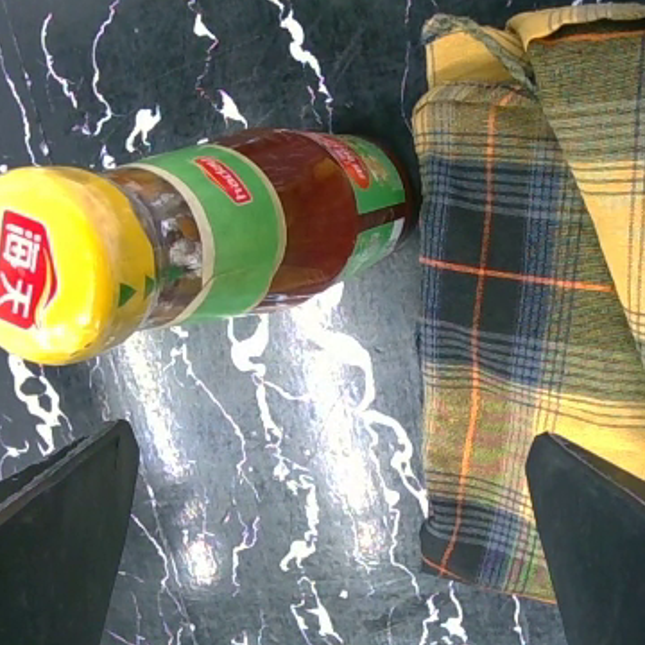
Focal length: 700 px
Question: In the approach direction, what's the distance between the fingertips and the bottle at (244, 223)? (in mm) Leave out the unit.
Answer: 37

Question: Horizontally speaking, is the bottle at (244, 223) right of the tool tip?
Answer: no

